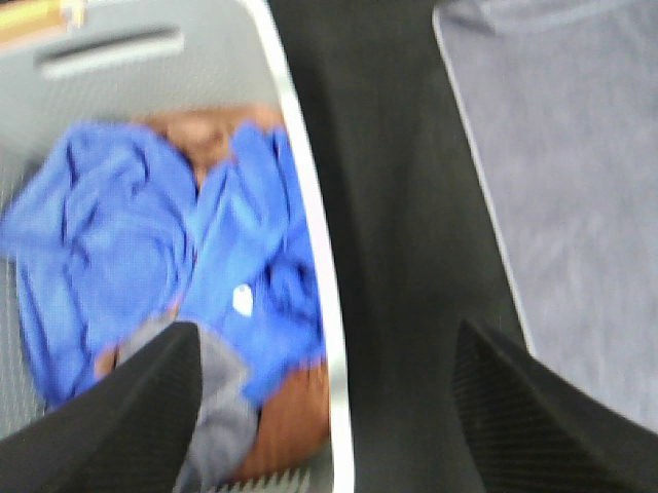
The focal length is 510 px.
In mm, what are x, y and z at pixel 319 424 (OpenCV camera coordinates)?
(-6, 150, 381)

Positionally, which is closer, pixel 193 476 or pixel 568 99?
pixel 193 476

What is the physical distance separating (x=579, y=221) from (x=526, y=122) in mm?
104

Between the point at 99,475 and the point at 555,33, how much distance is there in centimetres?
54.7

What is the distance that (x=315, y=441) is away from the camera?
0.38 metres

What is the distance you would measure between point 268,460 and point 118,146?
279 mm

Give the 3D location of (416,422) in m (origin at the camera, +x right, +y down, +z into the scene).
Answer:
(0.077, 0.170, 0.436)

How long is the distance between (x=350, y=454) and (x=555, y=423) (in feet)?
0.67

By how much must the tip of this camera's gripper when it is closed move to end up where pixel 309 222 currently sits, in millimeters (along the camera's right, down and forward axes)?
(-11, -33, 201)

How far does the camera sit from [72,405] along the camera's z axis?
81 mm

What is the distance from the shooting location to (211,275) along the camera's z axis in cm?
39.9

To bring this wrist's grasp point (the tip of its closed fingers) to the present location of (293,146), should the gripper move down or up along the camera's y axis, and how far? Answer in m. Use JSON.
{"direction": "up", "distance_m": 0.083}

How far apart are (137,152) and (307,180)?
184 mm

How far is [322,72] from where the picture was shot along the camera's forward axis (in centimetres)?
51.7

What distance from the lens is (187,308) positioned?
1.288 ft

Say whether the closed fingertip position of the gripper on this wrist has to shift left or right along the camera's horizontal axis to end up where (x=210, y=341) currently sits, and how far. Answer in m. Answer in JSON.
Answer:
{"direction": "left", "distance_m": 0.087}

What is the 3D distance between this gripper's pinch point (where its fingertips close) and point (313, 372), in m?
0.27

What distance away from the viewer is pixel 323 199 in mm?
488

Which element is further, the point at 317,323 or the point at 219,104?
the point at 219,104

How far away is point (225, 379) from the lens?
0.38 metres

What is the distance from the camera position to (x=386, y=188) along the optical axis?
0.48m

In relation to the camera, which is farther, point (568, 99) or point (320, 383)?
point (568, 99)

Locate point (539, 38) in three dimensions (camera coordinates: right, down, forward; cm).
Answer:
(20.7, -18.2, 50.1)

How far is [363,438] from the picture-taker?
438 mm

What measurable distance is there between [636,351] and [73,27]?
1.657 feet
